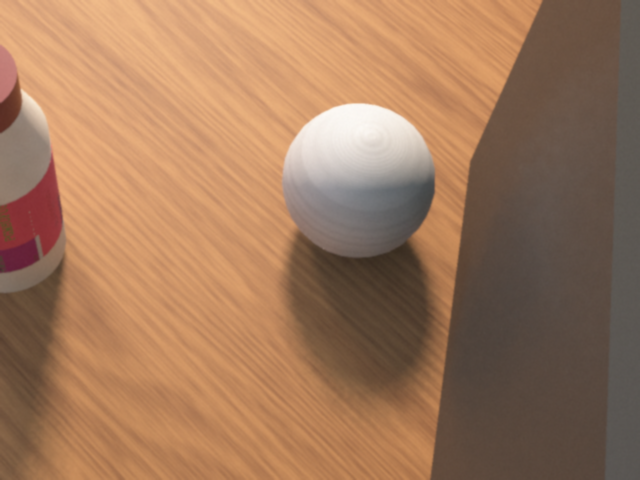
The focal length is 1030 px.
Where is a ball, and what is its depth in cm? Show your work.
Pixel: (358, 180)
Opposite edges: (282, 181), (434, 181)
Size in pixels = 434 − 282 = 152 px
True size ≈ 5.5 cm
Depth = focal length × true size ÷ size in pixels = 1030 × 5.5 ÷ 152 = 37.3 cm
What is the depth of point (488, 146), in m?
0.389
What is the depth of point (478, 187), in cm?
39.1
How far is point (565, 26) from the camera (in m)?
0.300
